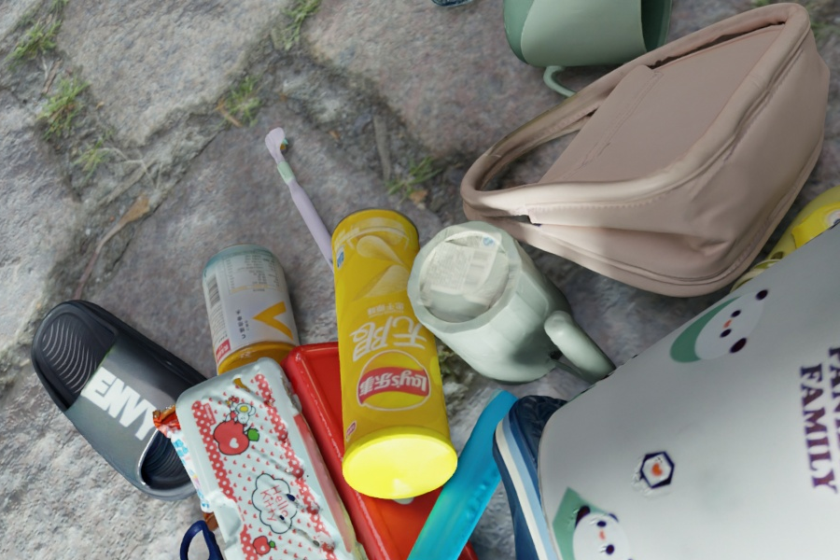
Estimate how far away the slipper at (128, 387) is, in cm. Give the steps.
Opposite edges: (56, 306), (194, 493)
Physical size across the view: about 20.0 cm
Size in the image = sqrt((194 - 56)^2 + (493 - 306)^2) = 232 px
Focal length: about 860 px
Depth = focal length * physical size / size in the image = 860 * 20.0 / 232 = 74.1 cm
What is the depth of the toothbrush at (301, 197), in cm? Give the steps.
Opposite edges: (271, 130), (331, 266)
Physical size across the view: about 12.8 cm
Size in the image = sqrt((331 - 271)^2 + (266 - 130)^2) = 149 px
Depth = focal length * physical size / size in the image = 860 * 12.8 / 149 = 73.9 cm
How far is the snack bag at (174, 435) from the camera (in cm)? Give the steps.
Opposite edges: (167, 408), (212, 531)
Physical size across the view: about 10.2 cm
Size in the image = sqrt((212 - 167)^2 + (531 - 408)^2) = 131 px
Depth = focal length * physical size / size in the image = 860 * 10.2 / 131 = 67.0 cm
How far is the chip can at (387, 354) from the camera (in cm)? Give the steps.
Opposite edges: (387, 210), (402, 499)
Physical size across the view: about 20.1 cm
Size in the image = sqrt((402 - 387)^2 + (499 - 210)^2) = 289 px
Depth = focal length * physical size / size in the image = 860 * 20.1 / 289 = 59.8 cm
